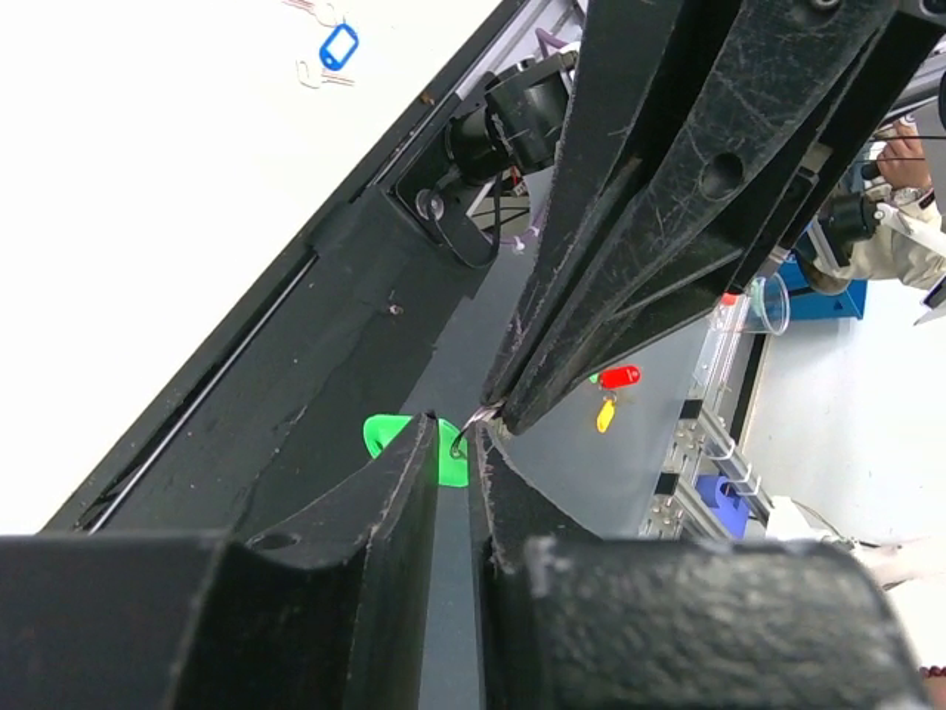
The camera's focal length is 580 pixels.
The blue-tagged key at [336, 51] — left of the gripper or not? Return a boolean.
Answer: True
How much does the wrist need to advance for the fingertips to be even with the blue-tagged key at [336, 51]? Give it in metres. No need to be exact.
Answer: Around 0.43 m
